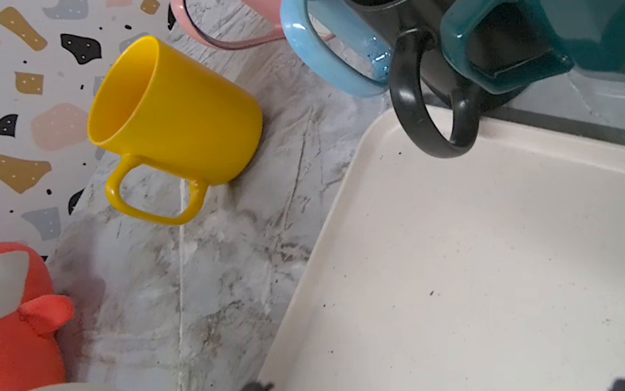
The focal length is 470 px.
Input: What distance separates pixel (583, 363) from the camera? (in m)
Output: It's about 0.190 m away.
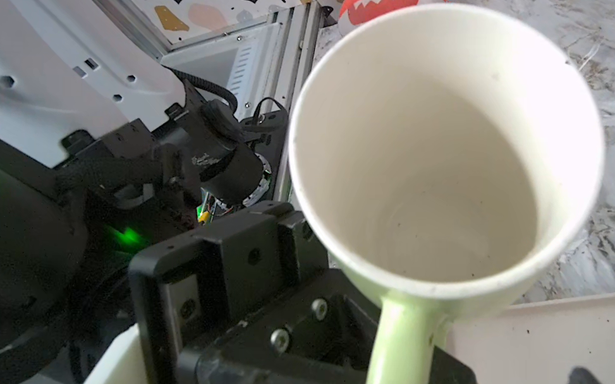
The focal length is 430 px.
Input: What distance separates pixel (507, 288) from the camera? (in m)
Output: It's about 0.089 m away.
